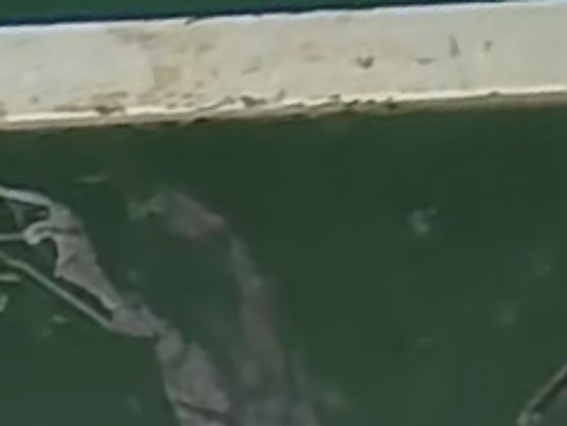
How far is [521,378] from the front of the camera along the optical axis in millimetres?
428

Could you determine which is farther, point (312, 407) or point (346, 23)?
point (346, 23)

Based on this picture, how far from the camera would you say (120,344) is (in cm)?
41.8

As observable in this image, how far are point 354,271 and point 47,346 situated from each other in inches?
3.84

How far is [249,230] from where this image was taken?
445 mm

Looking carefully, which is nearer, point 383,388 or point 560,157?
point 383,388

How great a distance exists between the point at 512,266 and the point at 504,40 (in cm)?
8.3

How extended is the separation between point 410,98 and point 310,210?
5.5cm

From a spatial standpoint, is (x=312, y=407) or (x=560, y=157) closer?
(x=312, y=407)

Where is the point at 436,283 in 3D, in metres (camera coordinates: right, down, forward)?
(0.047, 0.022, 0.443)

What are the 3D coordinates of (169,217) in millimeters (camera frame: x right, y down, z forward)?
(-36, 2, 444)

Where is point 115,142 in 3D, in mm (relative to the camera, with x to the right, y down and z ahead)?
(-54, -23, 458)

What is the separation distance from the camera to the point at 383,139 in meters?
0.474

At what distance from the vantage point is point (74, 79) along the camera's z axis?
0.460 m

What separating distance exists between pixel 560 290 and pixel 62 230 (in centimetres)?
15.5

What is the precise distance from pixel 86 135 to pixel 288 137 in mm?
67

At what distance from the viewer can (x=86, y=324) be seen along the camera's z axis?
1.378 feet

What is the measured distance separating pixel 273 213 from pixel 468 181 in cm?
6.6

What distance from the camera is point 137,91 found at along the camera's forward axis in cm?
46.2

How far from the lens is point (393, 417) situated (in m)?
0.415

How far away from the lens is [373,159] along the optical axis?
468 mm
